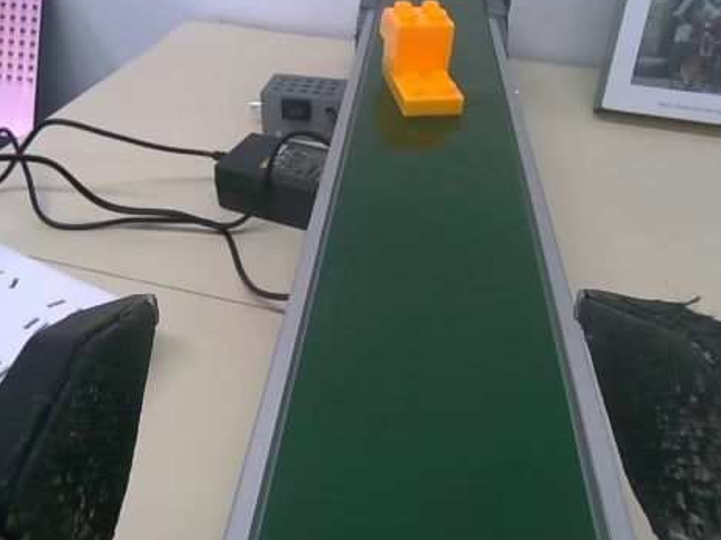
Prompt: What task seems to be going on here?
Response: Picking toy bricks off a conveyor belt

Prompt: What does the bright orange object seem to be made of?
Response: Plastic

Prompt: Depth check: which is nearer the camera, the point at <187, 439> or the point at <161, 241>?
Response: point at <187, 439>

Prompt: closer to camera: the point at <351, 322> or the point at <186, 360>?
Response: point at <351, 322>

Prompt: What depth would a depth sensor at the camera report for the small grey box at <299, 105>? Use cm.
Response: 44

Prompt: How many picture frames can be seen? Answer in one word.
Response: One

